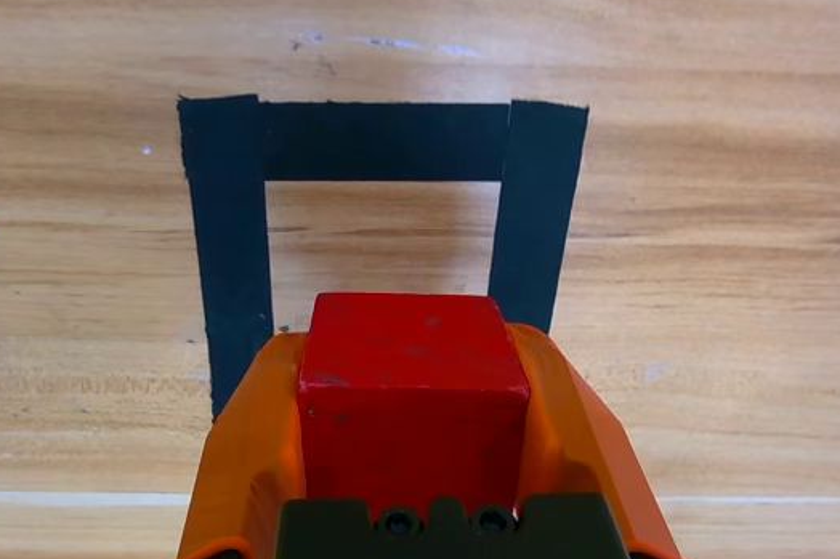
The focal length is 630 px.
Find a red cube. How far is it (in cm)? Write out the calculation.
Location: (412, 396)
Edges: (302, 405), (526, 405)
Size in pixels = 526 - 302 = 224 px
Actual size: about 4.0 cm
Distance from the camera = focal length * actual size / size in pixels = 630 * 4.0 / 224 = 11.2 cm
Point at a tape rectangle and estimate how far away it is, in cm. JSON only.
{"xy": [239, 249], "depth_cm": 17.5}
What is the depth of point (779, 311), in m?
0.185
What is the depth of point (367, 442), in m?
0.116
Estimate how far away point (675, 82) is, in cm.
15.5
